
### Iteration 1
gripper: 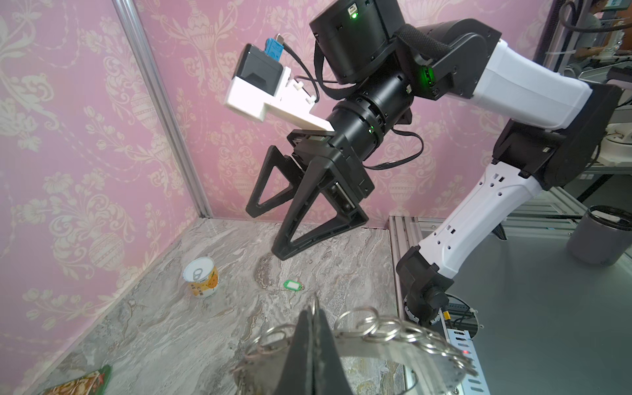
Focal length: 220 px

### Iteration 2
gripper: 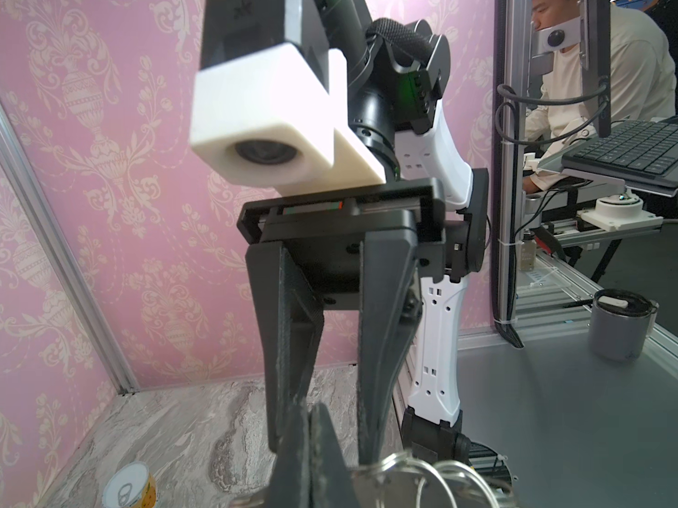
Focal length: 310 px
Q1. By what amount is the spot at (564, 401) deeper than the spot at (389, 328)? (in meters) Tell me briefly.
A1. Estimated 0.501 m.

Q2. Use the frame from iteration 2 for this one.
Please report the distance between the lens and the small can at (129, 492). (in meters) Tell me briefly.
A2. It's roughly 0.510 m from the lens.

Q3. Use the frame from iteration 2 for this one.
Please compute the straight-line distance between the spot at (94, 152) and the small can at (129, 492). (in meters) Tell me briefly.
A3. Estimated: 0.617 m.

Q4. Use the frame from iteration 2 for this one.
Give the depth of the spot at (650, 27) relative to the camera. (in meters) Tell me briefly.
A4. Approximately 0.988 m.

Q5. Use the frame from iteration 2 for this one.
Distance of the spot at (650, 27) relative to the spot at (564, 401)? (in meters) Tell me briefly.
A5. About 1.088 m.

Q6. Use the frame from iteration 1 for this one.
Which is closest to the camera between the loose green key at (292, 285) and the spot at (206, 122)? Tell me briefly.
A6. That's the loose green key at (292, 285).

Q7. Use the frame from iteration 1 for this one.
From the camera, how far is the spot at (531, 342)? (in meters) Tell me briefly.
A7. I'd estimate 0.414 m.

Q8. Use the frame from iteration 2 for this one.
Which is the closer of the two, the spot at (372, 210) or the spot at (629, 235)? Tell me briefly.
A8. The spot at (372, 210) is closer to the camera.

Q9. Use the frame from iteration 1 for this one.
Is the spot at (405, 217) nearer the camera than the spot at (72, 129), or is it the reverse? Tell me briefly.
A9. Pretty sure it's the spot at (72, 129).

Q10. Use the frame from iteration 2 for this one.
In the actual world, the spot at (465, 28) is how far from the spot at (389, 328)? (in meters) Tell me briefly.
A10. Straight line: 0.631 m.

